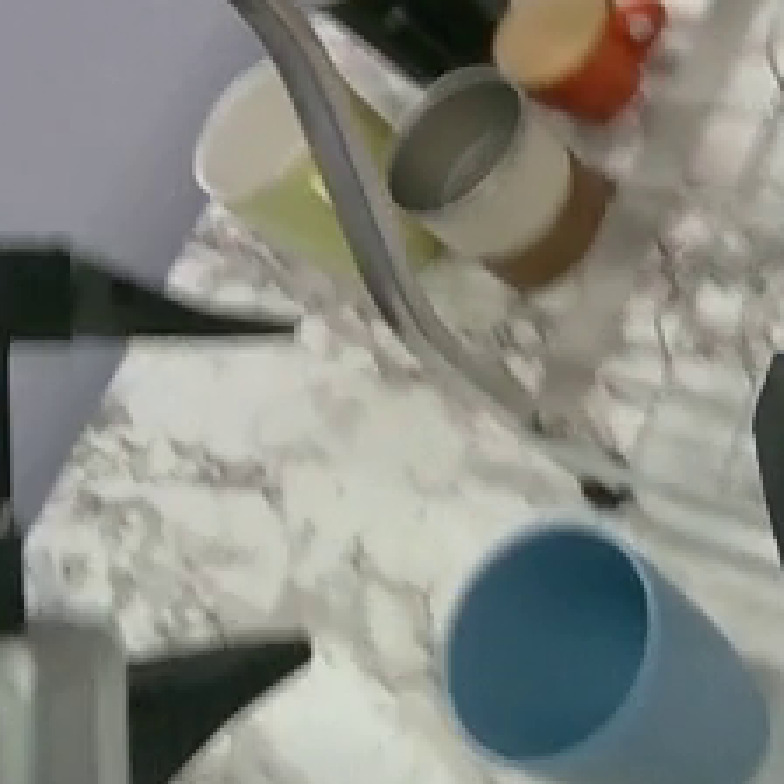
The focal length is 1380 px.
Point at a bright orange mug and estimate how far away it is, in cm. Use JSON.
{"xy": [572, 43], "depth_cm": 63.2}
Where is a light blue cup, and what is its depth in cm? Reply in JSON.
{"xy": [589, 677], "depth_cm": 48.3}
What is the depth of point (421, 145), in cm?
63.6
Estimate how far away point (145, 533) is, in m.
0.729
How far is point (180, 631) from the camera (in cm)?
67.6
